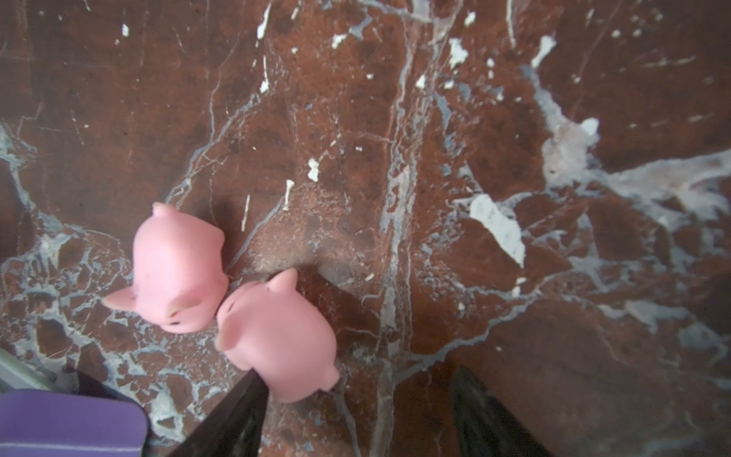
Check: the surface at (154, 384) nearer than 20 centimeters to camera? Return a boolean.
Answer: True
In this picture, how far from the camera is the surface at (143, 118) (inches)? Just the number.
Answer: 5
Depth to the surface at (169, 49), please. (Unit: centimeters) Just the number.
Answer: 12
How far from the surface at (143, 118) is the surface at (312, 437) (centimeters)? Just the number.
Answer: 16
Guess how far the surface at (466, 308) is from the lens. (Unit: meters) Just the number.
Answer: 0.10
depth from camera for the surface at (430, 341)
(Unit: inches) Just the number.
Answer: 4
